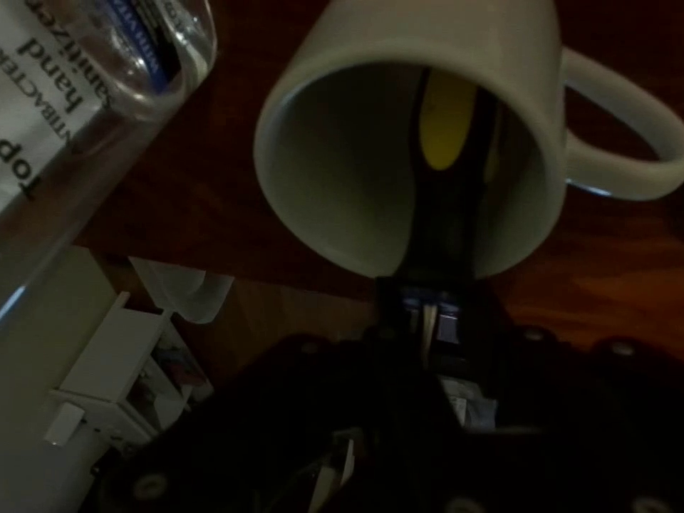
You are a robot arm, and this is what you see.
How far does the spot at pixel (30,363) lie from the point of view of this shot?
It's about 2.197 m away.
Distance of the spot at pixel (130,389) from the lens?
Approximately 2.369 m.
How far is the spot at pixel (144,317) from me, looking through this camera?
Around 2.582 m.
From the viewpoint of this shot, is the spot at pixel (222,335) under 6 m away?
yes
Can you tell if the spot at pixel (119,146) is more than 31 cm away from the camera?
no
